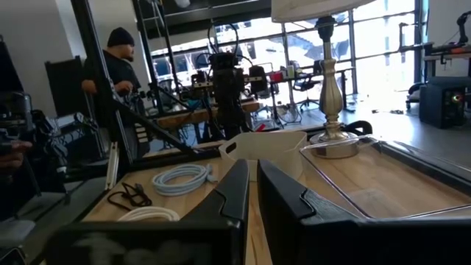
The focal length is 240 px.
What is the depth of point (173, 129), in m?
1.898
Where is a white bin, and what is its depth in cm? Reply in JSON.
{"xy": [274, 146], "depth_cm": 64.2}
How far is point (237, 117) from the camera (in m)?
0.739
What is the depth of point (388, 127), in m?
3.317
